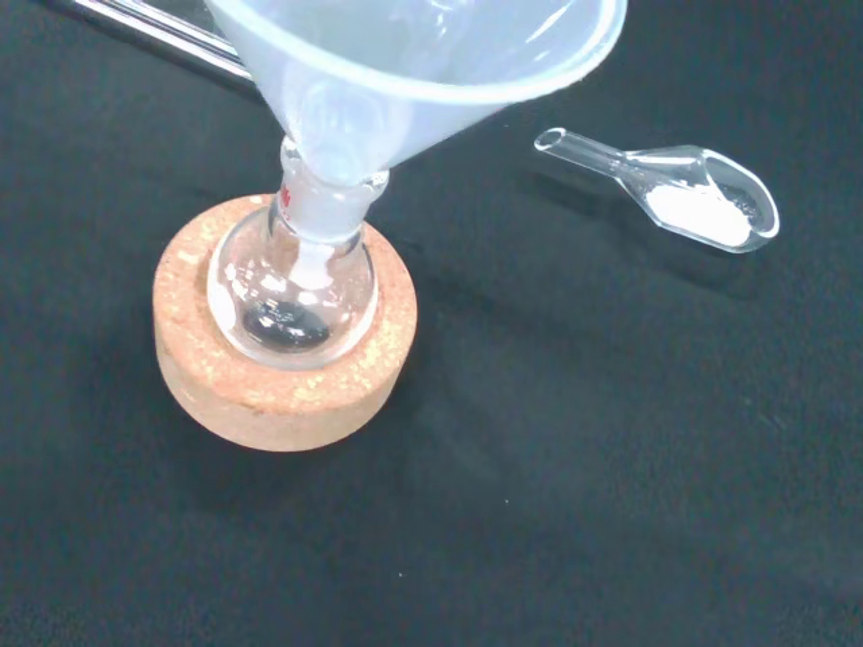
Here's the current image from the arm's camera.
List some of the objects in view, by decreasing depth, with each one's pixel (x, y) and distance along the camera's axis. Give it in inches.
- white powder: [713, 217]; 13.7 in
- glass weighing funnel: [704, 196]; 13.6 in
- glass round-bottom flask: [294, 283]; 9.1 in

